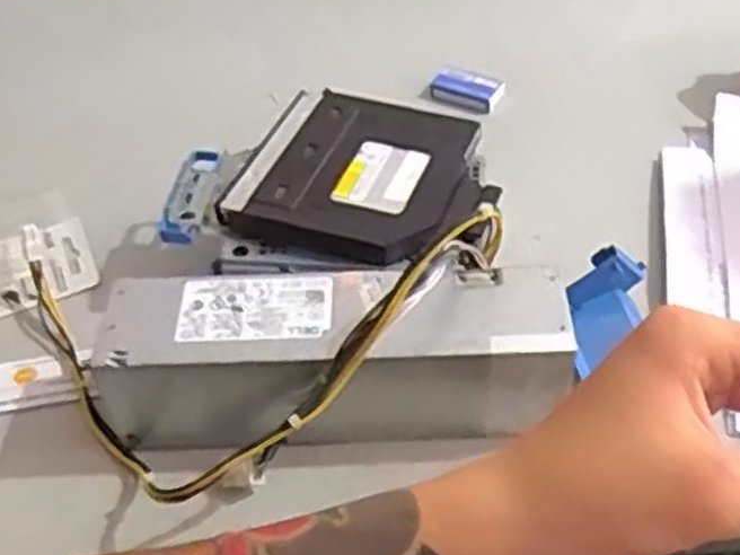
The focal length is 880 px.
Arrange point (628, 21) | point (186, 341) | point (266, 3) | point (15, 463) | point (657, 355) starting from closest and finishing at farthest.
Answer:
point (657, 355)
point (186, 341)
point (15, 463)
point (266, 3)
point (628, 21)

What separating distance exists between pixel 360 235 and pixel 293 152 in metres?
0.09

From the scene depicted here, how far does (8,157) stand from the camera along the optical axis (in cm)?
78.6

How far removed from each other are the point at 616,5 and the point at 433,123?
47.1 cm

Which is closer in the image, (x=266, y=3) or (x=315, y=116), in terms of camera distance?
(x=315, y=116)

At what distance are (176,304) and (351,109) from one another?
0.20m

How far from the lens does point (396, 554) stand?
0.27 m

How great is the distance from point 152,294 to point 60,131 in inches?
15.29

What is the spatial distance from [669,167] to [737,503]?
0.43 metres

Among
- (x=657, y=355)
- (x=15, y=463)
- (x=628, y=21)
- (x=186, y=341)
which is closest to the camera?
(x=657, y=355)

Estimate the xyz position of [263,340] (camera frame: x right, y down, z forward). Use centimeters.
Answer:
(-5.3, 3.2, 44.3)

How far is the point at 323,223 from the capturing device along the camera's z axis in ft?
1.71

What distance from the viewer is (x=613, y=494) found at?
246 mm

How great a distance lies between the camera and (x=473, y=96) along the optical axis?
687 millimetres

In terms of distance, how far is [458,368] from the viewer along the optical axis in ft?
1.41

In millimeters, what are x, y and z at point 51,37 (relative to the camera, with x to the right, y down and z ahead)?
(-272, -205, 781)

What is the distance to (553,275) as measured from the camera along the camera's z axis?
0.46 metres

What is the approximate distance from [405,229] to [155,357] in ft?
0.53

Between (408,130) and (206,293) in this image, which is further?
(408,130)

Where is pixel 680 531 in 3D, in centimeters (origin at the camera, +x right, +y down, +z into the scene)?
(8.8, 7.2, 23.9)

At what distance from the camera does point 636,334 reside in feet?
0.89

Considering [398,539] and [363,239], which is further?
[363,239]

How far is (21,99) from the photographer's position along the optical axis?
784mm
